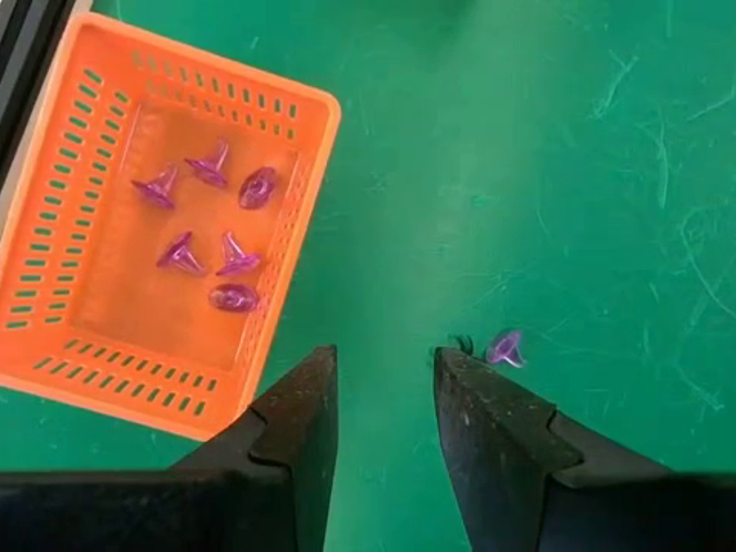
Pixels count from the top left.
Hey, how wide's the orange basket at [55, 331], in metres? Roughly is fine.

Around 0.11 m across.

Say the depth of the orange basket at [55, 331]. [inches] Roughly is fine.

9 in or so.

